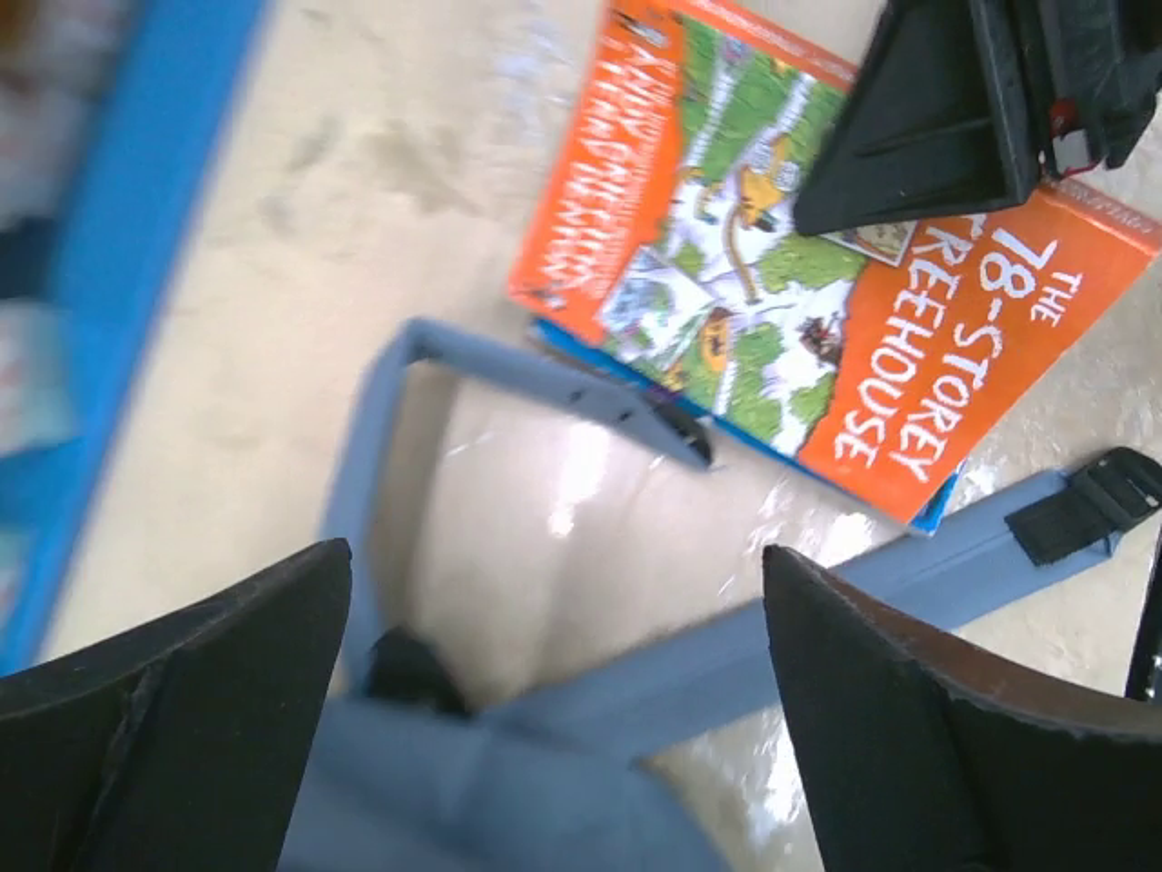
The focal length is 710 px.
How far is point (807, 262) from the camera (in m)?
0.263
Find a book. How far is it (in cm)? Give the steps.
Pixel: (861, 353)
Endpoints: (566, 135), (1038, 376)
Apparent size = sqrt((1038 - 566)**2 + (376 - 135)**2) = 530 px
Actual size ~ 19.6 cm
Depth = focal length * actual size / apparent size = 710 * 19.6 / 530 = 26.3 cm
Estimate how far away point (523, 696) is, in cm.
31.9
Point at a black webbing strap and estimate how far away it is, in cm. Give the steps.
Pixel: (1112, 495)
Endpoints: (1071, 474), (1108, 534)
Apparent size = sqrt((1108 - 1071)**2 + (534 - 474)**2) = 70 px
Actual size ~ 2.9 cm
Depth = focal length * actual size / apparent size = 710 * 2.9 / 70 = 29.4 cm
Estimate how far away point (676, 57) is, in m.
0.251
